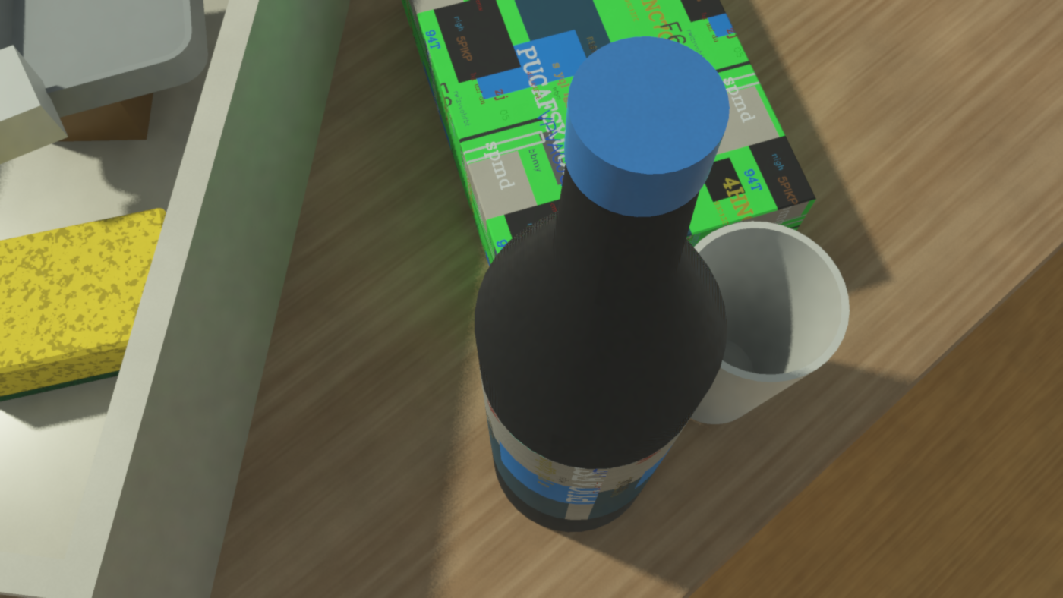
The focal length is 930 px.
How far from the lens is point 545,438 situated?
10.83 inches

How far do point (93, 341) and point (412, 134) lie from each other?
19.7 cm

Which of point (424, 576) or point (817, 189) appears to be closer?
point (424, 576)

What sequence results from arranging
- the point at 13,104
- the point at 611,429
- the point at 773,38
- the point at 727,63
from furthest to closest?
the point at 773,38
the point at 727,63
the point at 13,104
the point at 611,429

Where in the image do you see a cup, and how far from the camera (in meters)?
[770,313], 0.428 meters

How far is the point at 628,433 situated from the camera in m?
0.262

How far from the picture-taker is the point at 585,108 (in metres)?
0.171

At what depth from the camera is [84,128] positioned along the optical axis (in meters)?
0.498

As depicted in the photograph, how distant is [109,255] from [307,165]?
0.368ft

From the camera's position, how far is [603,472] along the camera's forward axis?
30.4 cm

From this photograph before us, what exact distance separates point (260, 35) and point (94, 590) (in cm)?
23.7

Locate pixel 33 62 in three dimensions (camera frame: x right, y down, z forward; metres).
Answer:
(-0.255, -0.121, 0.474)

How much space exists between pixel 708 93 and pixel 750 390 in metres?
0.219

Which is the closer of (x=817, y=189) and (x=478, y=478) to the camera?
(x=478, y=478)

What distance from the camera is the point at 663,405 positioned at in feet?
0.848

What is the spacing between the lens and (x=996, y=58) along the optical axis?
539 millimetres

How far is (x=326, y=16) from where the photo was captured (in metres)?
0.507

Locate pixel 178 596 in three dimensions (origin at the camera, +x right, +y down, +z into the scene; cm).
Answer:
(-14.7, 12.5, 38.8)
